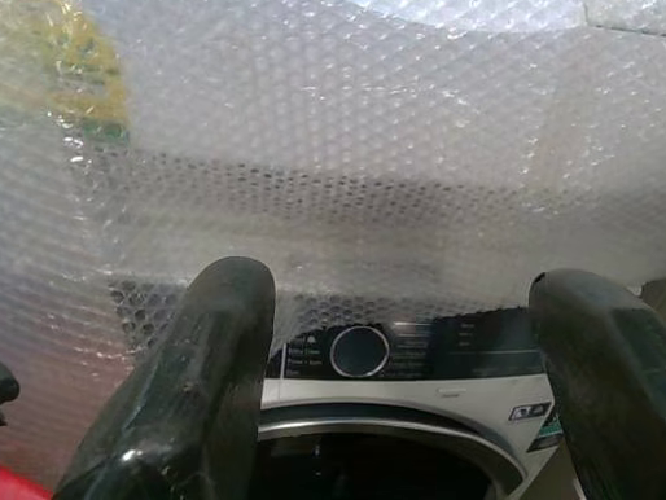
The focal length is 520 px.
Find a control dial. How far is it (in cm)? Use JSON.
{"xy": [356, 352], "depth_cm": 45.1}
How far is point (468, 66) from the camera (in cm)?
27.2
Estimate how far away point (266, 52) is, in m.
0.261
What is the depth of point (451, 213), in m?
0.340
